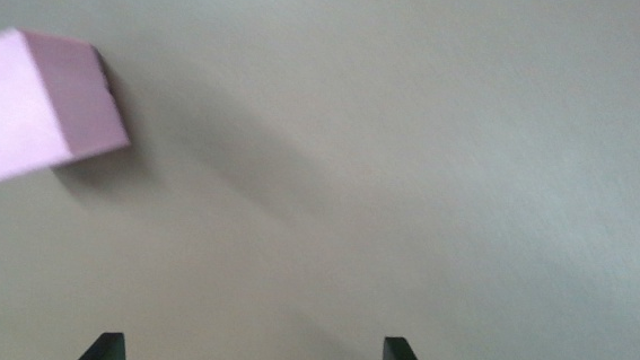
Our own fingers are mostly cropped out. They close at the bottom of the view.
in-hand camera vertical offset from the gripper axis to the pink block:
up by 10 cm
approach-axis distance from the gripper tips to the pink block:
5 cm
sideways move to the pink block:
left by 11 cm
